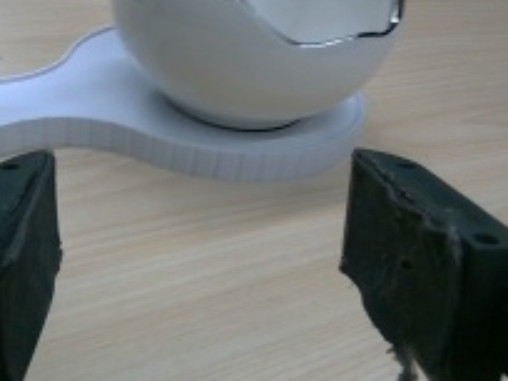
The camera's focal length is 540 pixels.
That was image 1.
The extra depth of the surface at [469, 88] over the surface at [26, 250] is 32.9 centimeters.
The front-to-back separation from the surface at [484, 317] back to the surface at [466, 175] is 22.1 centimeters.
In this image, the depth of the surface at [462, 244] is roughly 7.5 centimeters.
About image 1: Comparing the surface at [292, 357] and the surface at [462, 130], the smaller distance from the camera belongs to the surface at [292, 357].
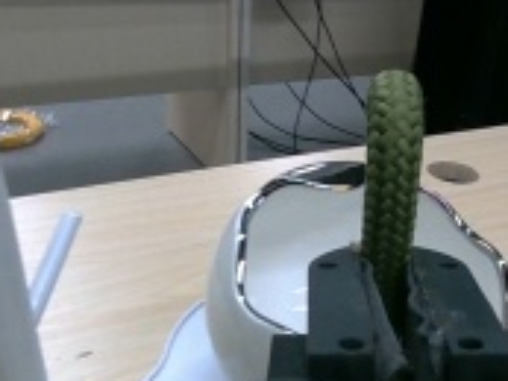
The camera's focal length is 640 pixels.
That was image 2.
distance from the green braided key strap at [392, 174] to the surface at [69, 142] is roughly 231.8 centimeters
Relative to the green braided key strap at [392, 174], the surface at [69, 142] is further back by 221.9 centimeters.
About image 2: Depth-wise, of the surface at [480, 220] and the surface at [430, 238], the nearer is the surface at [430, 238].
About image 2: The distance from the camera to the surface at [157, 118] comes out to 256.7 centimeters.
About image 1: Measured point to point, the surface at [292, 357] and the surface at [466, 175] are 16.6 centimeters apart.
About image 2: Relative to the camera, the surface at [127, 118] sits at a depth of 253.5 centimeters.
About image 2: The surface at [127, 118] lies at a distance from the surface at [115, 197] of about 206.5 centimeters.
